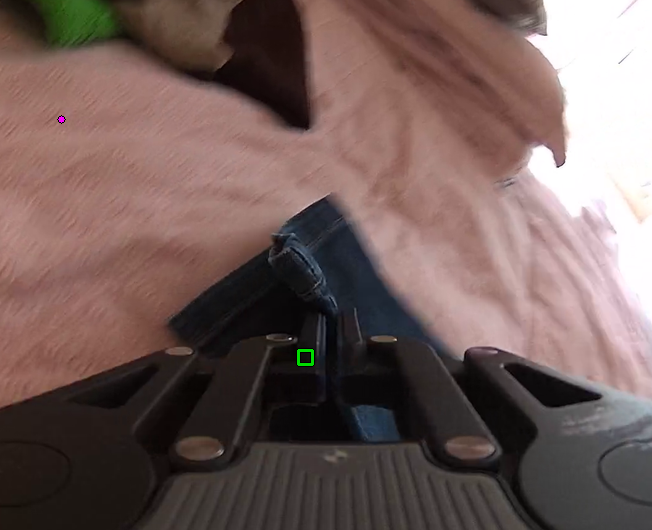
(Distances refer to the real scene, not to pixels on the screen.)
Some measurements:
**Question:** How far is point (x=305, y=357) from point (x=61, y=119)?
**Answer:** 18.1 centimetres or so.

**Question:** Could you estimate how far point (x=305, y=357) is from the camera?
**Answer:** Somewhere near 10.6 centimetres.

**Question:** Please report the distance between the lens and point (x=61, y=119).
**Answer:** Looks like 19.5 centimetres.

